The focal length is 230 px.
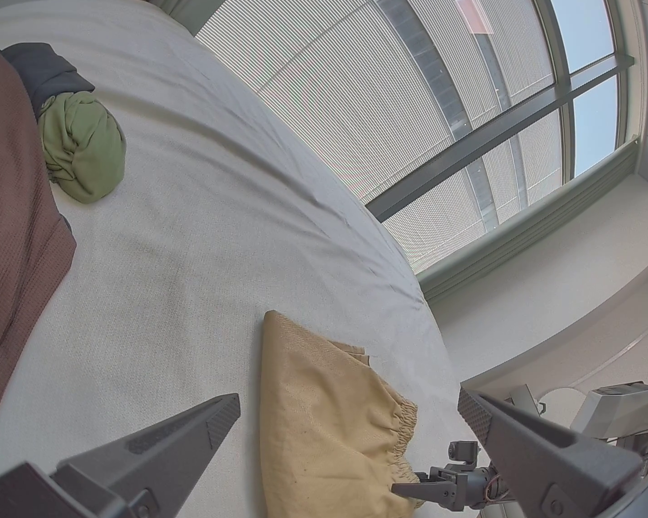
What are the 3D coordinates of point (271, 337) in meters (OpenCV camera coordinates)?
(-0.055, 0.080, 0.232)

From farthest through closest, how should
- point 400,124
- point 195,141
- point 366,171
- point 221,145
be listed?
1. point 366,171
2. point 400,124
3. point 221,145
4. point 195,141

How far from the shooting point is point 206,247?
0.869ft

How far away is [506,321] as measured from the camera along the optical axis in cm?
151.7

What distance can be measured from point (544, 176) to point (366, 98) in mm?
1538

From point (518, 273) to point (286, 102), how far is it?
2.101 m

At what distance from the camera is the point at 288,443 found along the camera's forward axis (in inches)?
6.27

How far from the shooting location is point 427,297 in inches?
74.76

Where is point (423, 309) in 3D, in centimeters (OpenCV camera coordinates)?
(48.6, 24.6, 107.4)

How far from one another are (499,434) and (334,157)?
4.495 ft

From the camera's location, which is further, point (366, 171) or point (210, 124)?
point (366, 171)

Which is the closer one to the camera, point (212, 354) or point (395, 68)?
point (212, 354)

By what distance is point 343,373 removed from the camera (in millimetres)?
256

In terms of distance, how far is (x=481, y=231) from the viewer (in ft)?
5.418

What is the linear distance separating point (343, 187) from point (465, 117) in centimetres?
88.8

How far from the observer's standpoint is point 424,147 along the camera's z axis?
126.8cm

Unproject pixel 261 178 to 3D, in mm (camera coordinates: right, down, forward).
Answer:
(-127, -164, 465)

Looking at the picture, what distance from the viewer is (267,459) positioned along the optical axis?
148 mm

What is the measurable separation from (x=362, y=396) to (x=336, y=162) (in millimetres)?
1256

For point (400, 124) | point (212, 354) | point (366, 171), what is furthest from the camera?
point (366, 171)

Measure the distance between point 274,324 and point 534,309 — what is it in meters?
2.096

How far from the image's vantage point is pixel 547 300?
135.7 centimetres

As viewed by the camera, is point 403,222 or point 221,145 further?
point 403,222
